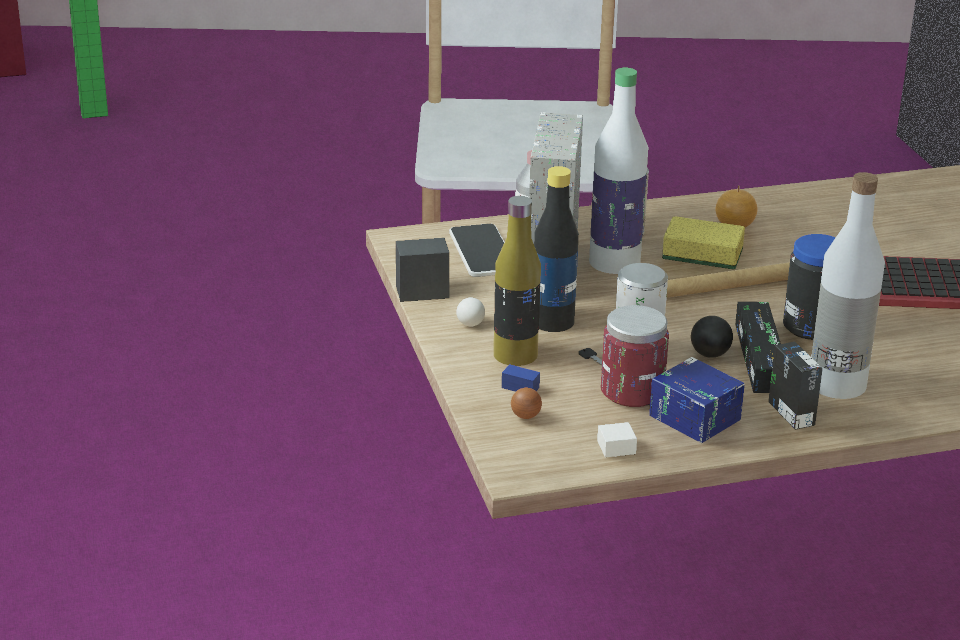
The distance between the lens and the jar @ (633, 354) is 2.3 m.
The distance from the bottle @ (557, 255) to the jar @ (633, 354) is 0.2 m.
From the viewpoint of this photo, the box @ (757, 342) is 2.4 m away.
